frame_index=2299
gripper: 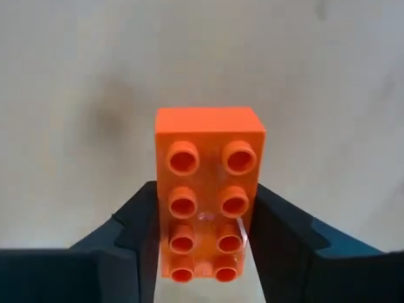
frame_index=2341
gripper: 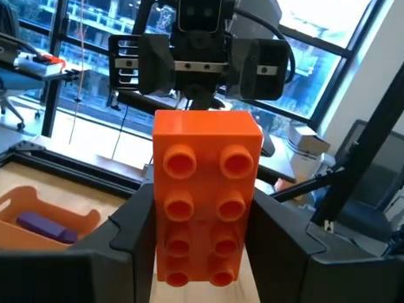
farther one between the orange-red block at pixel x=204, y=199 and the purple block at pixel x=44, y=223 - the purple block
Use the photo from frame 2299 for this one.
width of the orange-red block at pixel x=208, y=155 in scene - 3 centimetres
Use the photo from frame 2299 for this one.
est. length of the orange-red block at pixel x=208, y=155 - 6 centimetres
